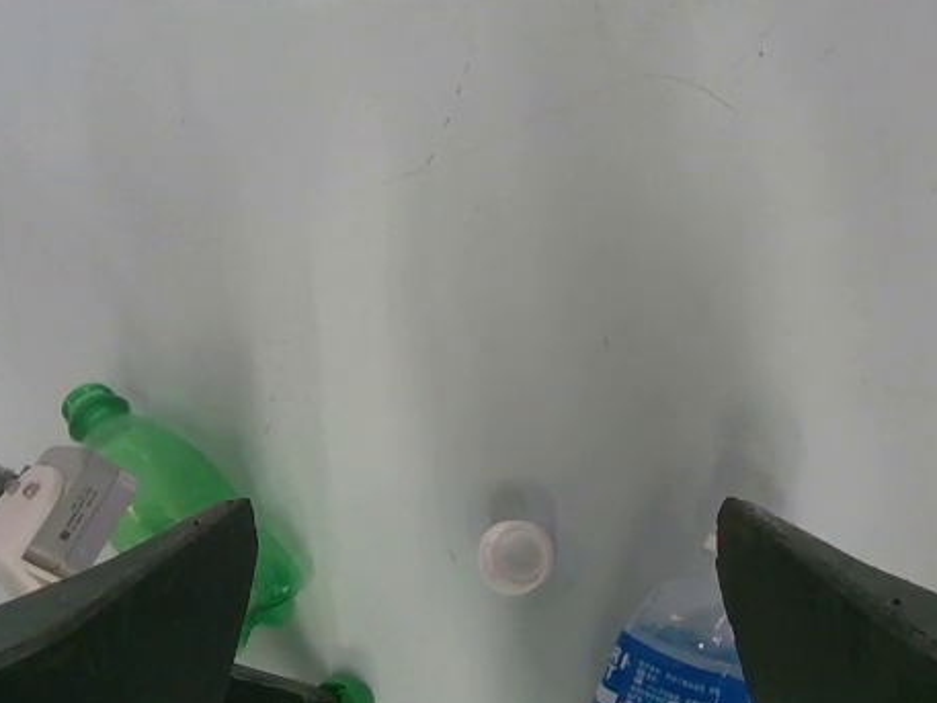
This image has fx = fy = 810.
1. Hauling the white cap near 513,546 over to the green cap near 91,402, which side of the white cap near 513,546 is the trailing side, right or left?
right
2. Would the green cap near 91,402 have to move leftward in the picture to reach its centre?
no
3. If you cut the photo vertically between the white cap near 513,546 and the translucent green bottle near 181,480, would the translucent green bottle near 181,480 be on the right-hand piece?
no
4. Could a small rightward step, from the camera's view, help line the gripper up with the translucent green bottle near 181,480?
no
